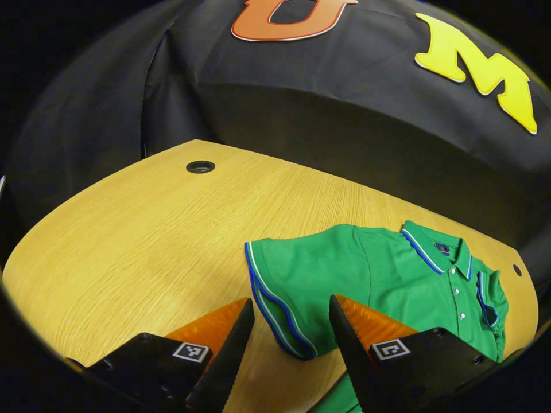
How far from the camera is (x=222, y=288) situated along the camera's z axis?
13.2 cm

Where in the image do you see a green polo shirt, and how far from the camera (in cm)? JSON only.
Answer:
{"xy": [375, 275], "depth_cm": 15.6}

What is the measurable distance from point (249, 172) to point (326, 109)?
191 millimetres

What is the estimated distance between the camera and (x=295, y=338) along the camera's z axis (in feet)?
0.34

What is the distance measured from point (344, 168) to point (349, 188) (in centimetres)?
5.0

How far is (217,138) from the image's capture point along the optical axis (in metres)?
0.40

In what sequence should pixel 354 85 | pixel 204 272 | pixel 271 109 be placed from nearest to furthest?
pixel 204 272 < pixel 354 85 < pixel 271 109

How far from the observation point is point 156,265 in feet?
0.43

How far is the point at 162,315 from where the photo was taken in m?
0.10

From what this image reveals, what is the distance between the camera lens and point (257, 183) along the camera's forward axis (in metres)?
0.28

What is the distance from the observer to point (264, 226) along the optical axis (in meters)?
0.20

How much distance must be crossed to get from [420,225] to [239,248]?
1.040ft

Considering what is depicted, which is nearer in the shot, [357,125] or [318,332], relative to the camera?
[318,332]

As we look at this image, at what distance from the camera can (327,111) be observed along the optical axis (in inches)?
11.13

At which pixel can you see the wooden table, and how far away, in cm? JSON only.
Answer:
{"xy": [145, 229], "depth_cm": 16.0}

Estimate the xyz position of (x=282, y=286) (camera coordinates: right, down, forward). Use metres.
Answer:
(0.005, 0.076, 0.140)

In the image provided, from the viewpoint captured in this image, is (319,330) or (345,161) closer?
(319,330)

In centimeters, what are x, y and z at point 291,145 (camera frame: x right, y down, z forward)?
(3.0, -14.1, 35.3)

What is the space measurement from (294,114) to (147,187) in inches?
11.40
